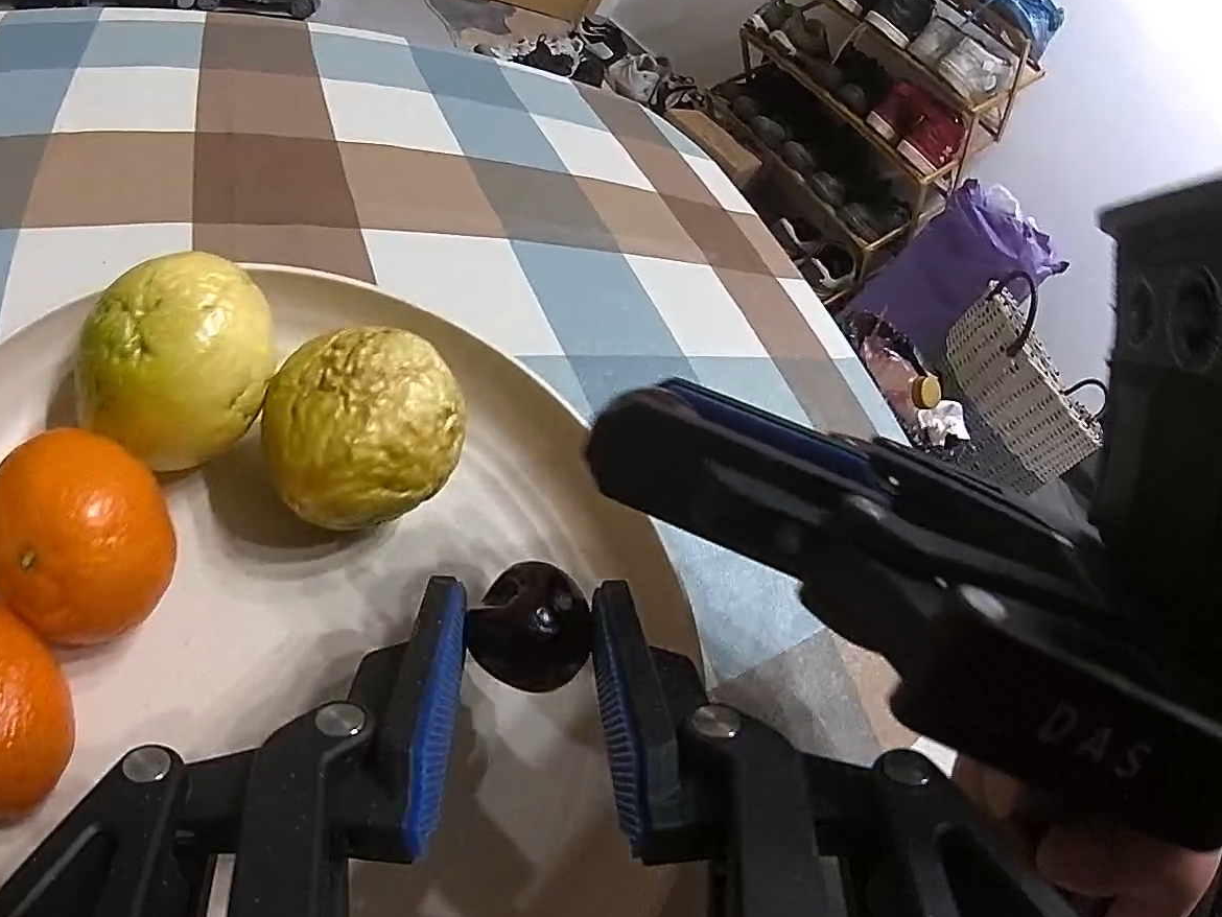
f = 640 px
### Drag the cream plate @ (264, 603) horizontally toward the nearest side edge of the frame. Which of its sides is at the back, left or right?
Right.

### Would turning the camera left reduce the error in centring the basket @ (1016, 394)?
No.

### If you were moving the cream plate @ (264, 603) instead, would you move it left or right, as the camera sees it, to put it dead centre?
Right.

